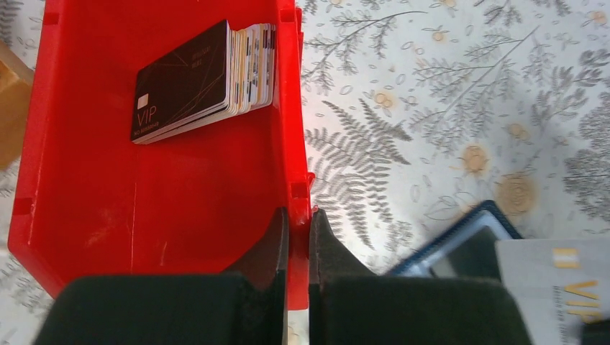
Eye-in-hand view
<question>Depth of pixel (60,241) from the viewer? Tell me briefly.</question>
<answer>Maybe 140 mm.</answer>
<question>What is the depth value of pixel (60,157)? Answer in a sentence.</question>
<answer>That's 145 mm.</answer>
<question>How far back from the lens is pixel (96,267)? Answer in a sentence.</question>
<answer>It's 159 mm away.</answer>
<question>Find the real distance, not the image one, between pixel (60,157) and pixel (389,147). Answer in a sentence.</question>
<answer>My estimate is 196 mm.</answer>
